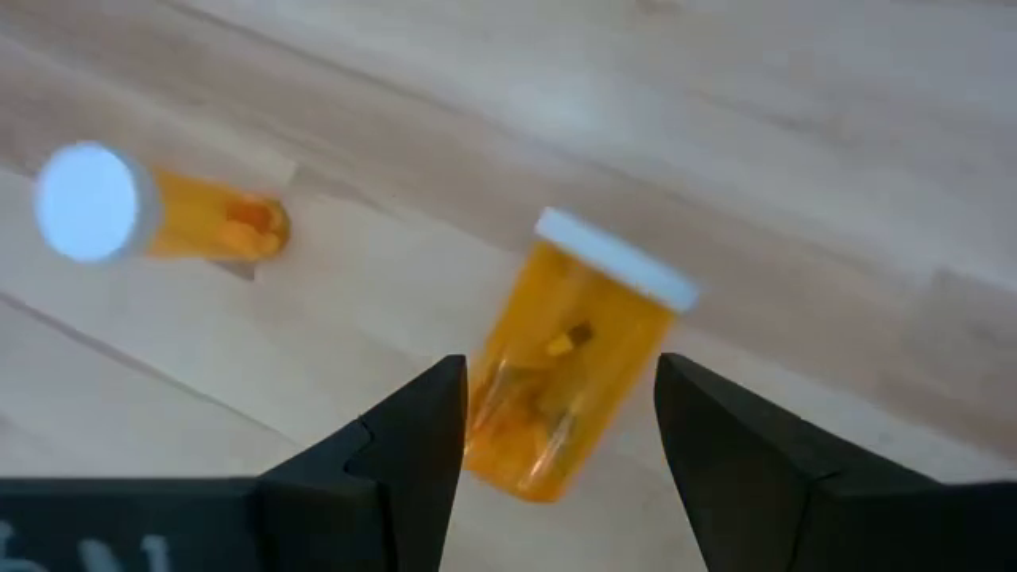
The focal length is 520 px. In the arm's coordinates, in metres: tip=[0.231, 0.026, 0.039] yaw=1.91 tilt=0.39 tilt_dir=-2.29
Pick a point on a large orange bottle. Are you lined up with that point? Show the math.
Large orange bottle: at (566, 358)
Going straight down, the gripper lands at: (577, 354)
Offset right in the picture ≈ -0.002 m
Offset up in the picture ≈ 0.000 m
Picture right, in the arm's axes = (cos(yaw), sin(yaw)) = (cos(1.91), sin(1.91)) = (-0.333, 0.943)
Picture up, in the arm's axes = (-sin(yaw), cos(yaw)) = (-0.943, -0.333)
Move = offset right × picture right + offset up × picture up = -0.002 × (-0.333, 0.943) + 0.000 × (-0.943, -0.333) = (0.001, -0.002) m
New position = tip + move = (0.231, 0.026) + (0.001, -0.002) = (0.232, 0.024) m
Distance to move = √(0.001² + (-0.002)²) = 0.002 m
Lined up (within 0.02 m)? 0.002 < 0.02, so yes
